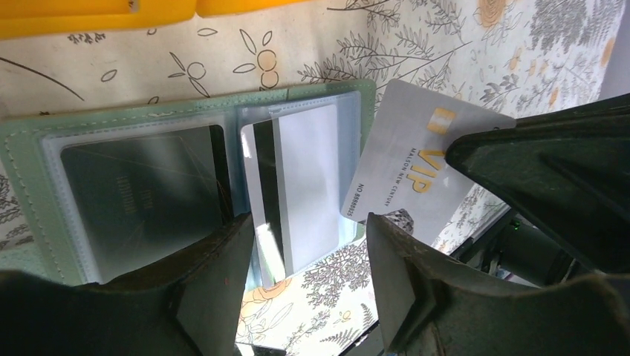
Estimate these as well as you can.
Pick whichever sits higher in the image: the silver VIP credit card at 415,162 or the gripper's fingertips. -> In the image, the silver VIP credit card at 415,162 appears higher than the gripper's fingertips.
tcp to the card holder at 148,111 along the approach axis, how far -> That'd be 1.3 cm.
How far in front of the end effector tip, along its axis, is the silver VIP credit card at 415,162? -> Approximately 2.1 cm.
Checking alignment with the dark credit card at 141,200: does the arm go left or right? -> Left.
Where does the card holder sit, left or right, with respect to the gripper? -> Left, no doubt.
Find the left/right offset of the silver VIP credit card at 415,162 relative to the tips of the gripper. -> Estimate: 4.8 cm right.
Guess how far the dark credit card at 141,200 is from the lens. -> About 12.3 cm.
